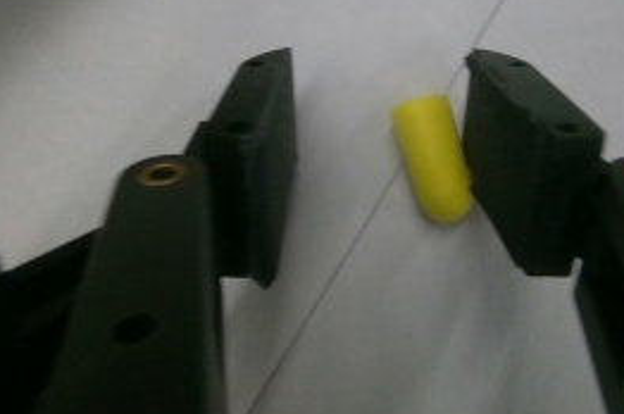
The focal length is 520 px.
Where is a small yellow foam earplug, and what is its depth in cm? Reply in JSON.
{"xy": [425, 117], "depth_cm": 10.1}
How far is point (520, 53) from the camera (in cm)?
11.9
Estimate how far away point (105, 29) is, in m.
0.117
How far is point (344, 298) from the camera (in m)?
0.103
